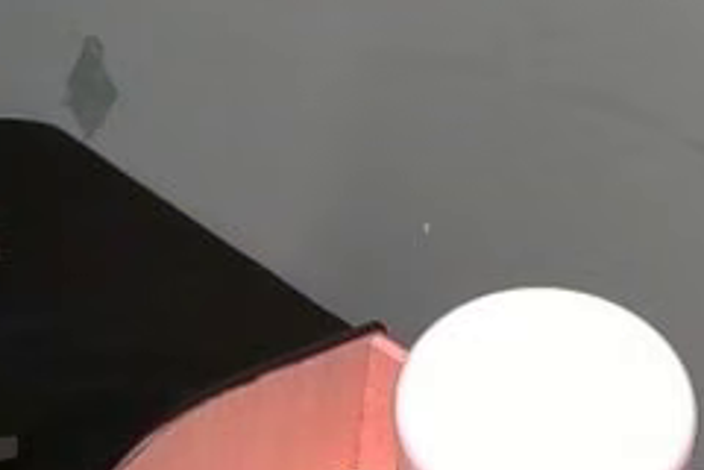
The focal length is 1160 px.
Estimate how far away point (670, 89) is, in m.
0.48
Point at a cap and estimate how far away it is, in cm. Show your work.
Location: (544, 403)
Edge pixels: (400, 465), (687, 465)
Apparent size = 687 − 400 = 287 px
True size ≈ 3.1 cm
Depth = focal length × true size ÷ apparent size = 1160 × 3.1 ÷ 287 = 12.5 cm
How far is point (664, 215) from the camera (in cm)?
49.9
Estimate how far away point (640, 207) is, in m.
0.51
